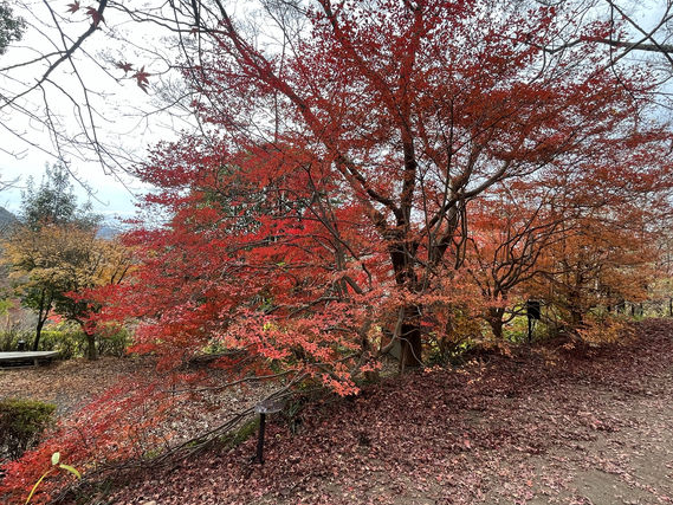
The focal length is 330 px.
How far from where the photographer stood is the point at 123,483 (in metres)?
3.43

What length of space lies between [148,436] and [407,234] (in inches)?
186

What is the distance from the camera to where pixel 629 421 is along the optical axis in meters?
4.00

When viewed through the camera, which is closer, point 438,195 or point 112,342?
point 438,195

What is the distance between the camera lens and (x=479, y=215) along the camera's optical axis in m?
5.94

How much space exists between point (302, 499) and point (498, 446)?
2.08 m

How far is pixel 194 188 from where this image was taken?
5.68 metres

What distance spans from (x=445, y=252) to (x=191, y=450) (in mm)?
4815

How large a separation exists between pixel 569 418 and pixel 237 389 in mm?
5891

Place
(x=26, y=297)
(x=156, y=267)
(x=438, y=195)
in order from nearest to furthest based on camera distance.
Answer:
(x=438, y=195) < (x=156, y=267) < (x=26, y=297)

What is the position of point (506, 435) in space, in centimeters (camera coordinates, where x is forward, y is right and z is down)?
(371, 188, 202)

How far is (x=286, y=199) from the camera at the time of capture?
211 inches

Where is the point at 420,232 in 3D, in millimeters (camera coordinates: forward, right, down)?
(5262, 1326, -323)

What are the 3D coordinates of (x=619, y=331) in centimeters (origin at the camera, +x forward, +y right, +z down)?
(713, 598, 167)

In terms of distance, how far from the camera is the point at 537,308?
7.59m

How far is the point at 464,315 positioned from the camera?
20.3 feet

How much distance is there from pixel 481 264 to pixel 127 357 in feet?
34.4

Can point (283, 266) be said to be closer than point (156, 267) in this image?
Yes

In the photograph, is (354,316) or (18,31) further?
(354,316)

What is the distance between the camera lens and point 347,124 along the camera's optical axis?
4643 millimetres

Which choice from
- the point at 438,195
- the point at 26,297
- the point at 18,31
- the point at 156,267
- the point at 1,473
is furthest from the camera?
the point at 26,297

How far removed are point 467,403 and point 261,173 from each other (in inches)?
172

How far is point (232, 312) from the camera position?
16.0 ft
